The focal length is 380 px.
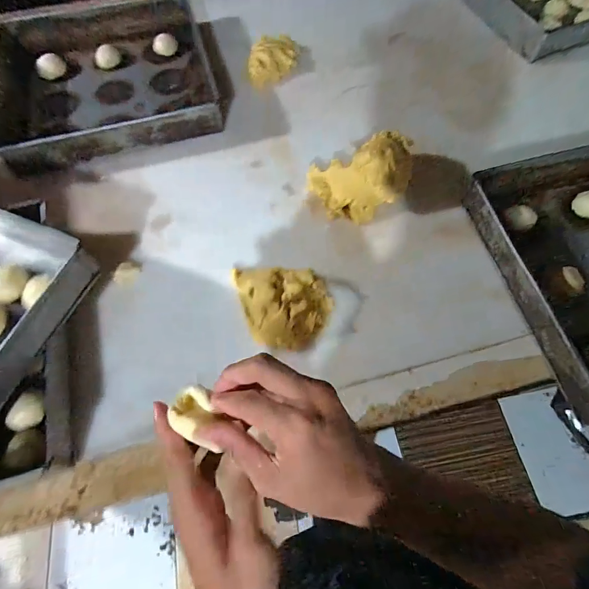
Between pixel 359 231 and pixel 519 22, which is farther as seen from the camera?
pixel 519 22

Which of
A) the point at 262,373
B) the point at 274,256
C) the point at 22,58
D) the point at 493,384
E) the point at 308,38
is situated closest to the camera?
the point at 262,373

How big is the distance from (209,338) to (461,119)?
0.732 m

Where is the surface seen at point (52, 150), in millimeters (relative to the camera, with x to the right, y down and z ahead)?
(-459, -272, 718)

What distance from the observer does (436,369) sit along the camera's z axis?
1.846 feet

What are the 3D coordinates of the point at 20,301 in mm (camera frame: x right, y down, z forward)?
(-372, 9, 514)

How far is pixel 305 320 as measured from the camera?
56.5cm

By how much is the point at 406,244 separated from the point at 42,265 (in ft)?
1.922

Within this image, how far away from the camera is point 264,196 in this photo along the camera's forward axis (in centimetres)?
72.3

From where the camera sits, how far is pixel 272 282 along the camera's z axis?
57.2 centimetres

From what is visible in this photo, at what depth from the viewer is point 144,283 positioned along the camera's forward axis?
63.1cm

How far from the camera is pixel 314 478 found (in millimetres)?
242

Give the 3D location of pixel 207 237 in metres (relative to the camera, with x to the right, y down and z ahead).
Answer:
(-0.164, -0.107, 0.711)

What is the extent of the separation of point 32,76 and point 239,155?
0.535 metres

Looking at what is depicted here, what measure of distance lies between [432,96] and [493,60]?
137mm

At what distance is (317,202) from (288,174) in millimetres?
100

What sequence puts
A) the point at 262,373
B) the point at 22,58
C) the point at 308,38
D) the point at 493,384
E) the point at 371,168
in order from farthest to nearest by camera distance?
the point at 308,38 → the point at 22,58 → the point at 371,168 → the point at 493,384 → the point at 262,373

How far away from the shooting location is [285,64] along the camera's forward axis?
0.841 m

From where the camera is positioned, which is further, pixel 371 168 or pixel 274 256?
pixel 274 256

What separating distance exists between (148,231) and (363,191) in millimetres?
380

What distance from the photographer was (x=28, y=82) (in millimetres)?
837

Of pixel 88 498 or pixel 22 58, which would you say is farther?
pixel 22 58

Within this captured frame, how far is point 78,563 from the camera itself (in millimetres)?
1243
